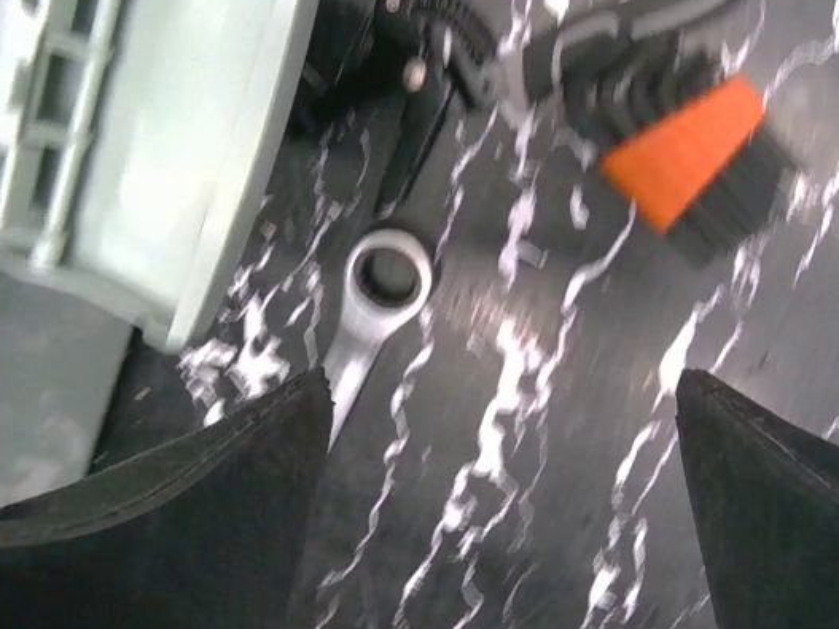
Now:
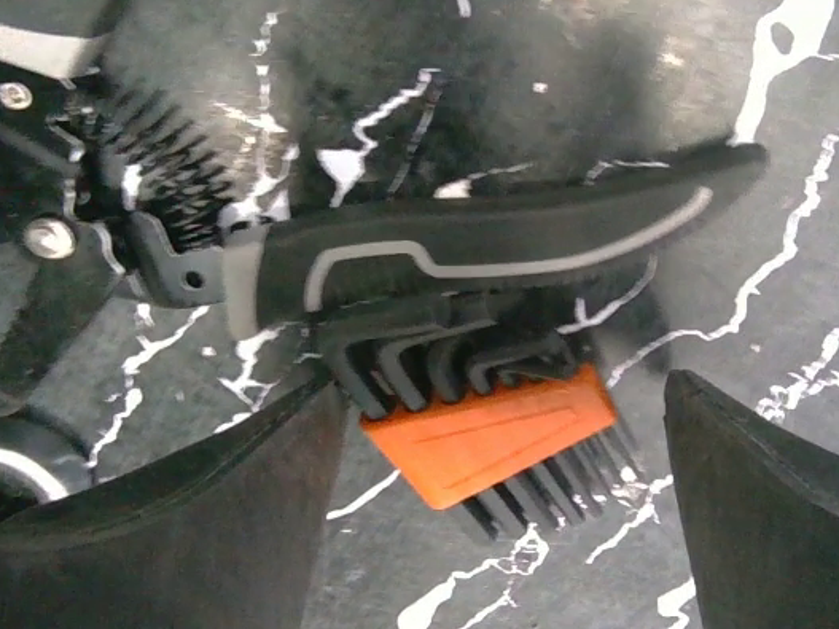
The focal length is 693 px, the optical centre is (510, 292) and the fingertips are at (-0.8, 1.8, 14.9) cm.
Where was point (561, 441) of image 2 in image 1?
[733, 140]
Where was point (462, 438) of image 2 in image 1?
[666, 150]
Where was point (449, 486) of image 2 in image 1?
[667, 199]
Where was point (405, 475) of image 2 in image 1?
[637, 204]
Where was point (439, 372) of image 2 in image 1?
[640, 98]
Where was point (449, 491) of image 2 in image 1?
[668, 204]
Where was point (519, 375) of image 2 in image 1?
[691, 91]
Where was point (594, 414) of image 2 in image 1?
[751, 110]
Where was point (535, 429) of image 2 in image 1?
[713, 131]
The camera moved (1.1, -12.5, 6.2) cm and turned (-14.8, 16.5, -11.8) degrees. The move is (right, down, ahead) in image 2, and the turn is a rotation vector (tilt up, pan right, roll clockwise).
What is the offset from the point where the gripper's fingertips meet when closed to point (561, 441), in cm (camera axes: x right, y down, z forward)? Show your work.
Same point in image 1: (733, 140)
Lens distortion: small
Without the rotation = (733, 140) rotated by (14.8, -16.5, 11.8) degrees = (582, -16)
Shift in y = -16 - 441 = -457 px
Pixels from centre = -16 - 292 = -308 px
Depth = (focal length * move down - pixels from centre * move ahead) / shift = (693 * (-12.5) - (-308) * 6.2) / (-457) = (-8662.5 - (-1909.6)) / (-457) = -6752.9 / (-457) = 14.8 cm
Right of the camera = (x - centre x) * depth / focal length = (561 - 510) * 14.8 / 693 = 1.1 cm
Down from the camera = (y - centre y) * depth / focal length = (441 - 292) * 14.8 / 693 = 3.2 cm
From the fingertips = (right, down, depth) - fingertips = (1.1, 3.2, 14.8) - (-0.8, 1.8, 14.9) = (1.9, 1.4, -0.1) cm
Between the fingers? yes
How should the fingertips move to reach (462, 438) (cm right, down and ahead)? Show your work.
Same point in image 1: (666, 150)
Lens distortion: small
Without the rotation = (666, 150) rotated by (14.8, -16.5, 11.8) degrees = (515, -27)
Shift in y = -27 - 438 = -465 px
Pixels from centre = -27 - 292 = -319 px
Depth = (focal length * move down - pixels from centre * move ahead) / shift = (693 * (-12.5) - (-319) * 6.2) / (-465) = (-8662.5 - (-1977.8)) / (-465) = -6684.7 / (-465) = 14.4 cm
Right of the camera = (x - centre x) * depth / focal length = (462 - 510) * 14.4 / 693 = -1.0 cm
Down from the camera = (y - centre y) * depth / focal length = (438 - 292) * 14.4 / 693 = 3.0 cm
From the fingertips = (right, down, depth) - fingertips = (-1.0, 3.0, 14.4) - (-0.8, 1.8, 14.9) = (-0.2, 1.2, -0.5) cm
Between the fingers? yes
